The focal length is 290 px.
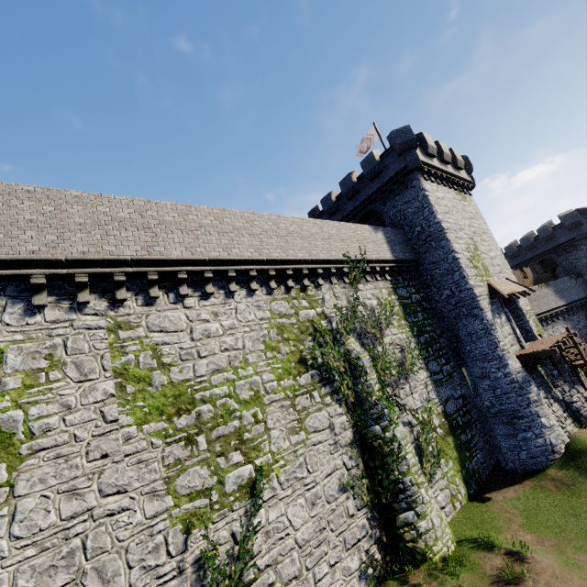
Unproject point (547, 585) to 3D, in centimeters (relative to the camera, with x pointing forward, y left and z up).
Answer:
(920, -795, -915)

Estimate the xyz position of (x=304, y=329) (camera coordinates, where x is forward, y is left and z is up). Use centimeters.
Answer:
(1349, -48, -167)

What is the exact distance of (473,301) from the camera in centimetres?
1877

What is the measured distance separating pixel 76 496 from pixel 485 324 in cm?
2082

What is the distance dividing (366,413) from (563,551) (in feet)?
27.6

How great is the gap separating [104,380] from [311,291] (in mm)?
9286

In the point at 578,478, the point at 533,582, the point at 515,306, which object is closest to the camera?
the point at 533,582

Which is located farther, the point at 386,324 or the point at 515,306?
the point at 515,306

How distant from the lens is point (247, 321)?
471 inches

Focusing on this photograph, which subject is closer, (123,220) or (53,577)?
(53,577)

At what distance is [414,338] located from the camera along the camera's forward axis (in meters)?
18.2

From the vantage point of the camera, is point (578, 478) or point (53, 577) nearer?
point (53, 577)

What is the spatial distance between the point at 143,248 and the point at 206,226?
2.75 meters

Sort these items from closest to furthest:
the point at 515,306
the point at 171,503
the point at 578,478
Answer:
the point at 171,503 → the point at 578,478 → the point at 515,306

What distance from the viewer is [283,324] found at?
12961mm

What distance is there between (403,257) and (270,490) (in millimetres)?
16193

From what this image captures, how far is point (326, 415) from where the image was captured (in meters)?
12.4

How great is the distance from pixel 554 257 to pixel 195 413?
145ft

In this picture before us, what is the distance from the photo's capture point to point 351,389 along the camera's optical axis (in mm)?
13430

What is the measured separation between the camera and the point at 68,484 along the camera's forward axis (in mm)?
7297

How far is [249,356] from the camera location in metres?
11.4

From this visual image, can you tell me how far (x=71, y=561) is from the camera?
684 centimetres

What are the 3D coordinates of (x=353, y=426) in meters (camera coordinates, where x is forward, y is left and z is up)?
(12.95, -2.65, -5.85)
